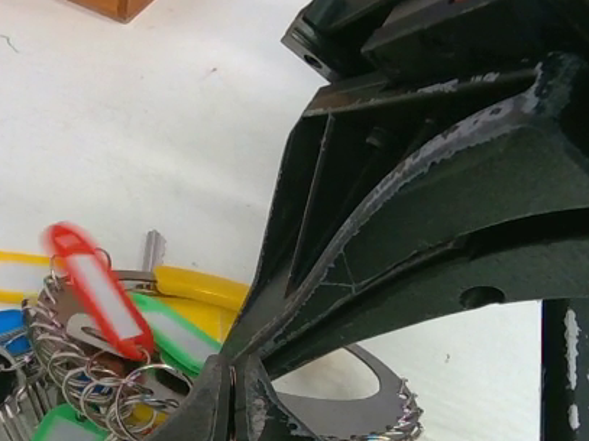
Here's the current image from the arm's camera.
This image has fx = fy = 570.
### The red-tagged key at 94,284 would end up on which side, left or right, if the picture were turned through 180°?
right

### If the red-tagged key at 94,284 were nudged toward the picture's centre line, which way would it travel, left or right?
right

